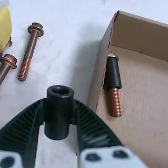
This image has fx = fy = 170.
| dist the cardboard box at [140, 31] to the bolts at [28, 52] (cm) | 13 |
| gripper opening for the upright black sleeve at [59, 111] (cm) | 2 |
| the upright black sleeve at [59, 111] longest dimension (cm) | 4 |
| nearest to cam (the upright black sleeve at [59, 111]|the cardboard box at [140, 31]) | upright black sleeve |
